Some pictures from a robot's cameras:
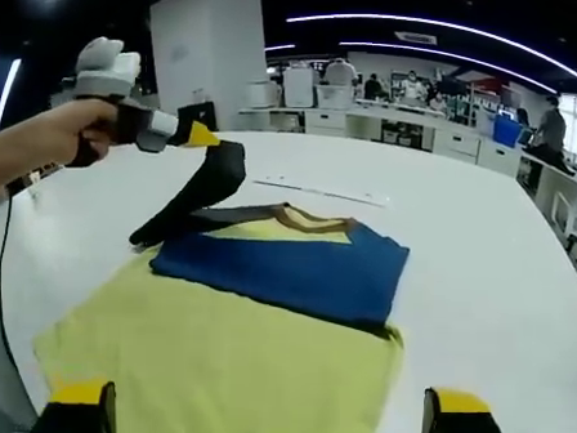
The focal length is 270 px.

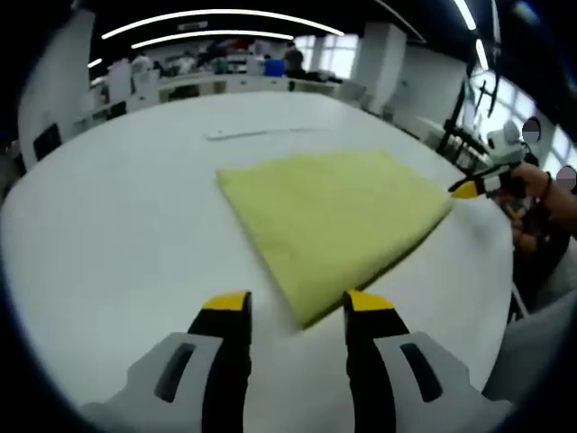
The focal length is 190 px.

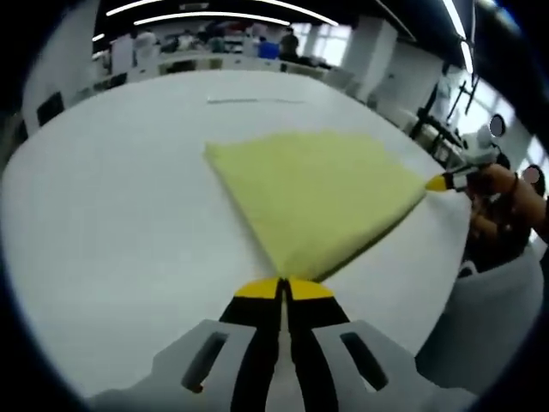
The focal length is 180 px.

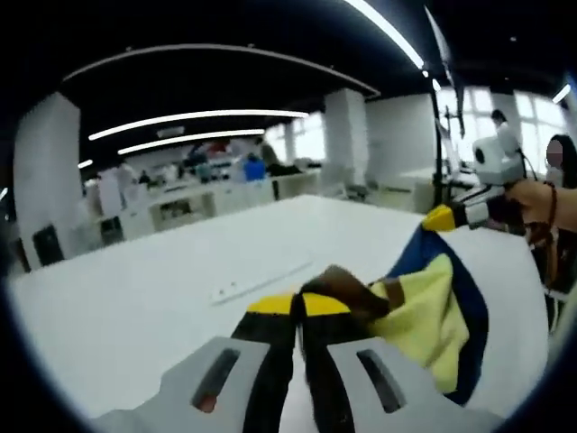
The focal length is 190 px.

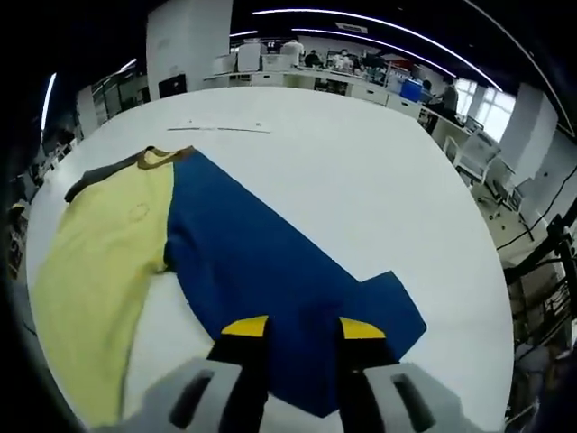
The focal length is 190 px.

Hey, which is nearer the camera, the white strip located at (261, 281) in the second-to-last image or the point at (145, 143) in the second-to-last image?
the white strip located at (261, 281) in the second-to-last image
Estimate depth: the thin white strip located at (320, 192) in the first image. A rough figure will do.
55 centimetres
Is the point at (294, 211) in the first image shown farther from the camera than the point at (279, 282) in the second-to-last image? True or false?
true
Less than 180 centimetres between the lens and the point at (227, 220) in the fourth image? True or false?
true
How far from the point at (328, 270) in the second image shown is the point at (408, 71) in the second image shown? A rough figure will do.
528 centimetres
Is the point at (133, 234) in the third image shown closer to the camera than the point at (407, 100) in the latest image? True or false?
true
